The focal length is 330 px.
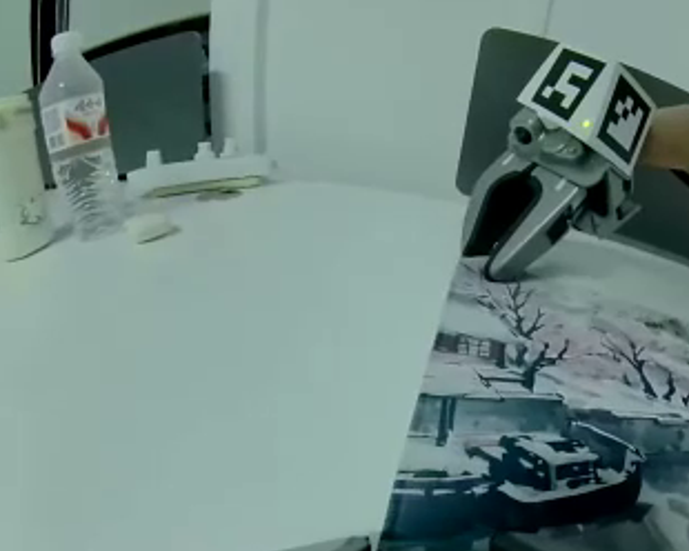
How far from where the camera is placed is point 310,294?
248mm

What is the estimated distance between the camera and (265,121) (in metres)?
0.673

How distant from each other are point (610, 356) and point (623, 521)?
131 mm

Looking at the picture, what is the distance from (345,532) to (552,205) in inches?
10.44

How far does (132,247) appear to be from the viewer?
1.158 feet

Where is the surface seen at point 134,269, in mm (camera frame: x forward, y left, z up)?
(301, 191, 13)

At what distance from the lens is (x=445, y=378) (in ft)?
0.535

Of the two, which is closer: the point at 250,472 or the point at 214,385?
the point at 250,472

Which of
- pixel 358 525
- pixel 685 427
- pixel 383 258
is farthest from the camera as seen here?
pixel 383 258

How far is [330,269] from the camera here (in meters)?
0.286

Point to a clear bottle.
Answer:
[74,129]

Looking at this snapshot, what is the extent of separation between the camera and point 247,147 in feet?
2.214

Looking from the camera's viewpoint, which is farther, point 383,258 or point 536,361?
point 383,258

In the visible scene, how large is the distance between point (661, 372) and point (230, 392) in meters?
0.280

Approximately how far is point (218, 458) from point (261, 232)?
0.279 metres

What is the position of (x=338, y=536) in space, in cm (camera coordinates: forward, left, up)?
(9.1, 0.6, -8.7)

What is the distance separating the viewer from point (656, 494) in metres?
0.085

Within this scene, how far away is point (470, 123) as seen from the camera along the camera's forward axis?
1.510 ft
